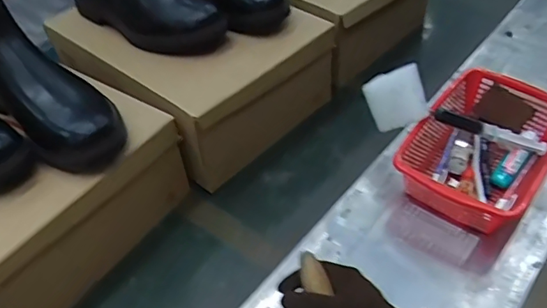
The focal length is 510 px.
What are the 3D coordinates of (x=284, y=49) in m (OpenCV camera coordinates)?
(0.016, -0.141, 0.692)

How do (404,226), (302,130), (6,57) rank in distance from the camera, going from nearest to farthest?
(6,57) < (404,226) < (302,130)

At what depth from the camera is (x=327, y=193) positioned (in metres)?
0.65

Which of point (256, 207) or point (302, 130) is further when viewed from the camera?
point (302, 130)

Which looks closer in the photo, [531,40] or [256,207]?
[256,207]

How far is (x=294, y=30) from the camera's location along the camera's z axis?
69.5 centimetres

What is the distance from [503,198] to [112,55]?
52.4 cm

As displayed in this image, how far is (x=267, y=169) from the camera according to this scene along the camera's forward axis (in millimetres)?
695

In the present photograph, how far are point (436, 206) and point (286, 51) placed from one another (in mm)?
285

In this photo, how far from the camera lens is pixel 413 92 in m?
0.59

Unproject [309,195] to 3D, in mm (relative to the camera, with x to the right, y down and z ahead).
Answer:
(47, 53, 650)

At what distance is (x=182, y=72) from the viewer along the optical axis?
63.3 centimetres

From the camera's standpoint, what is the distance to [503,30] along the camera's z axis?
2.803 ft

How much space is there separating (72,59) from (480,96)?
576mm

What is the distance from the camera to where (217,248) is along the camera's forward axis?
597mm

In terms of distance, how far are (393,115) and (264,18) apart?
0.22m

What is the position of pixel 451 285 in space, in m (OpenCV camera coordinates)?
(0.193, 0.142, 0.536)

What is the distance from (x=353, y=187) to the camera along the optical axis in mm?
625

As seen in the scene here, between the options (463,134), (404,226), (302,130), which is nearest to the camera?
(404,226)

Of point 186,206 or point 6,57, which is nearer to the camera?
point 6,57

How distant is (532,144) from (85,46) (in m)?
0.60

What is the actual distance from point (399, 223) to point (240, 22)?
354 millimetres

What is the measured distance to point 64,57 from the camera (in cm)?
76.1
